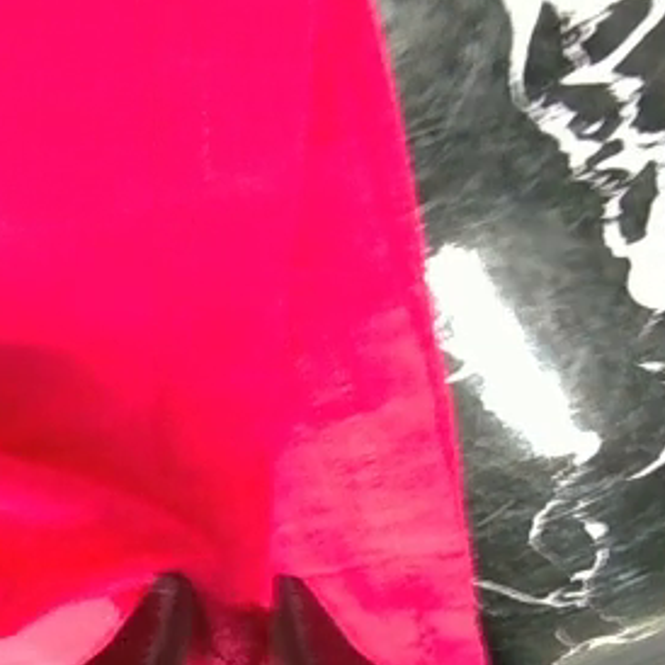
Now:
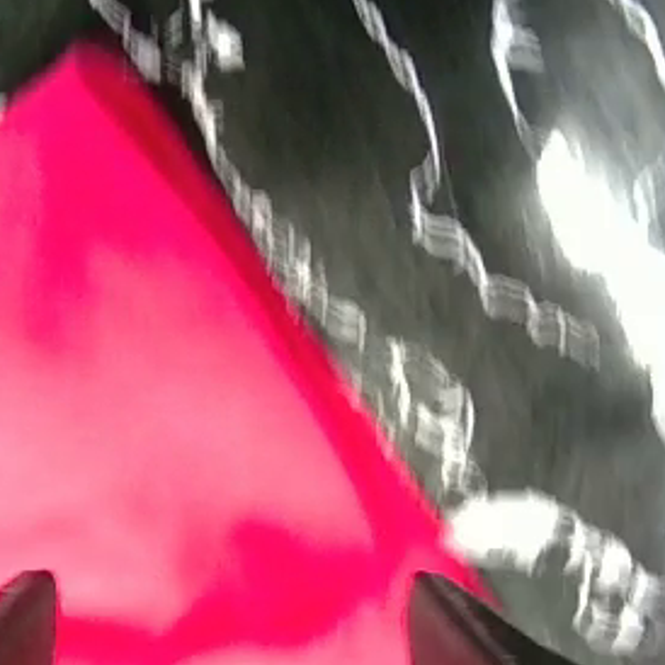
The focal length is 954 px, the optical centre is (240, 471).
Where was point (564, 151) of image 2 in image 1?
out of view
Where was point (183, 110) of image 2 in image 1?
out of view
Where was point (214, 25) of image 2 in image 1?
out of view
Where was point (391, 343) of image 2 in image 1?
out of view
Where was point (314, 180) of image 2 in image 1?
out of view
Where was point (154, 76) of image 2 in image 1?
out of view
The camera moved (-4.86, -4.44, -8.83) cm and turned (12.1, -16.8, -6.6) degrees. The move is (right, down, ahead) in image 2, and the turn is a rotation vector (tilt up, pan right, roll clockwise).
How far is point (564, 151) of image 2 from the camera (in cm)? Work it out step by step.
Match in image 1: out of view, so can't triangulate
Depth ≈ 16.6 cm
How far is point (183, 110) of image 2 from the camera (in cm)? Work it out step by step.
Match in image 1: out of view, so can't triangulate
Depth ≈ 17.2 cm
